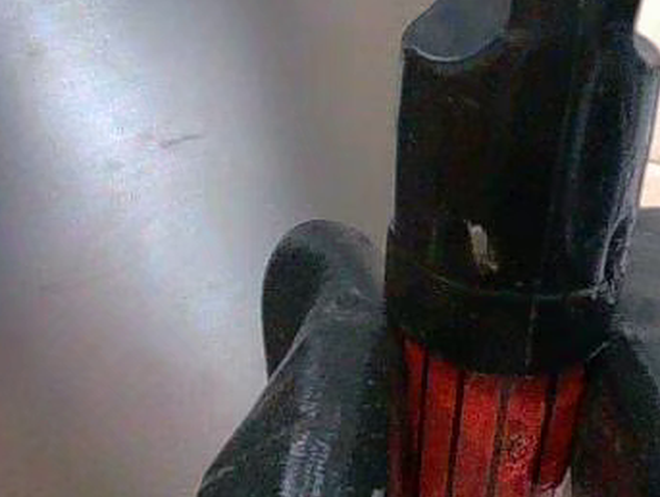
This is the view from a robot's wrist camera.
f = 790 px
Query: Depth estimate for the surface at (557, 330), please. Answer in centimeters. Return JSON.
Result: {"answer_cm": 7.0}
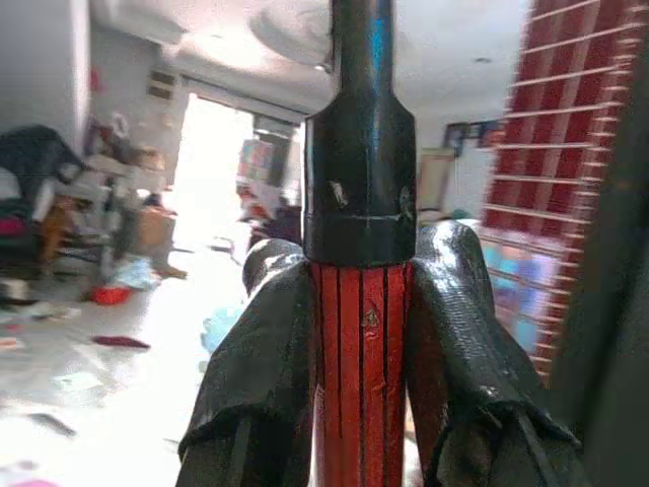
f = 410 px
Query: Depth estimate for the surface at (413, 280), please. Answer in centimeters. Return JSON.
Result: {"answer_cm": 8.1}
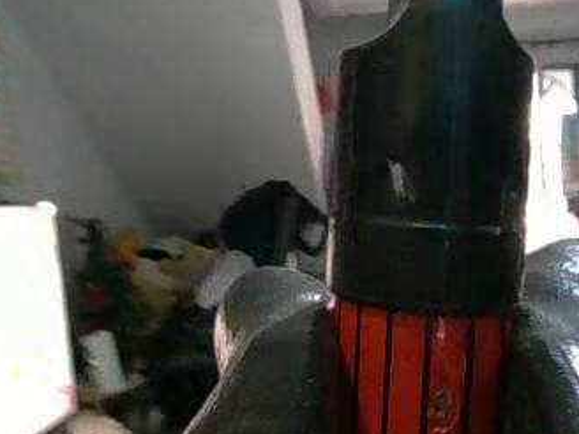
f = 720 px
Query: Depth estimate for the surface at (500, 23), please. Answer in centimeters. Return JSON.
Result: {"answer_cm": 7.4}
